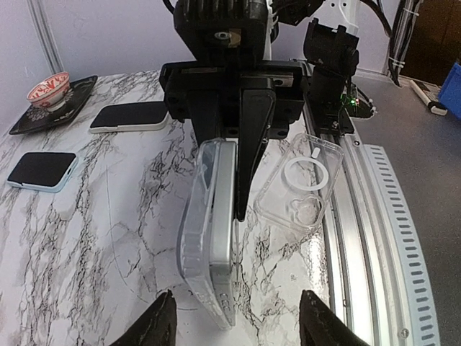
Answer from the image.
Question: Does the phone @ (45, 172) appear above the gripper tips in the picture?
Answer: yep

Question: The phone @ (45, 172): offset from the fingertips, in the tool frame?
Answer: 299 millimetres left; 31 millimetres down; 216 millimetres forward

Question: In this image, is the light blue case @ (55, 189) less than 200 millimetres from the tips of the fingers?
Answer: nope

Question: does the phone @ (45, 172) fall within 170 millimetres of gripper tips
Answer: nope

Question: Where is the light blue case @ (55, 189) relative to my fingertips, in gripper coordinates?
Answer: 264 millimetres left; 47 millimetres down; 192 millimetres forward

